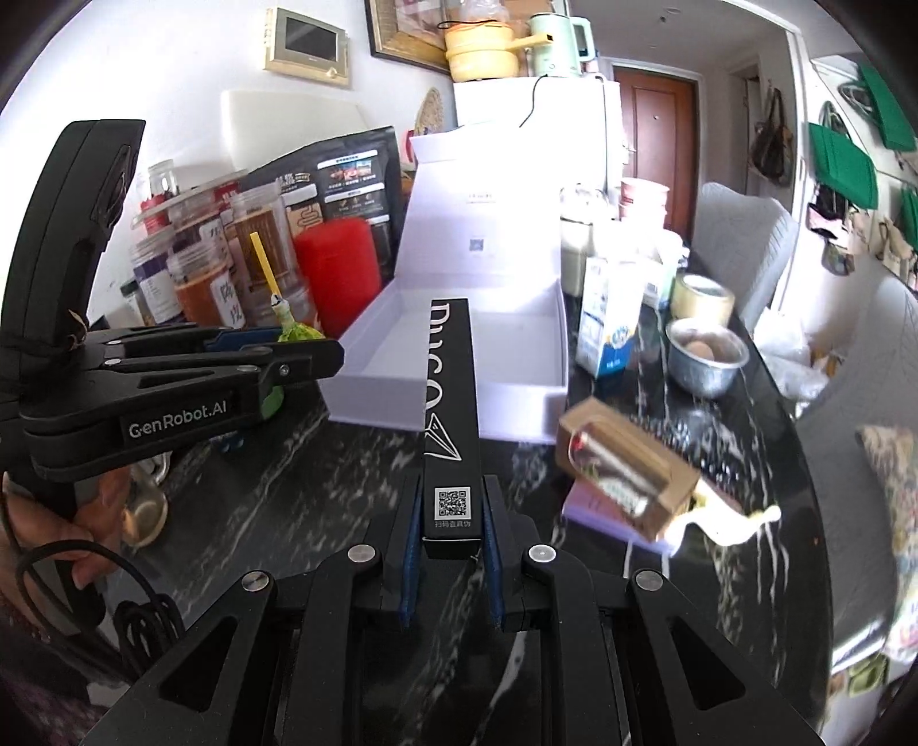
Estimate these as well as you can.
width of the long black PUCO box near (451,391)?
18 millimeters
Calculate the distance from the long black PUCO box near (451,391) to the milk carton near (607,327).
244 millimeters
Figure out whether the milk carton near (607,327) or the long black PUCO box near (451,391) is nearer the camera.
the long black PUCO box
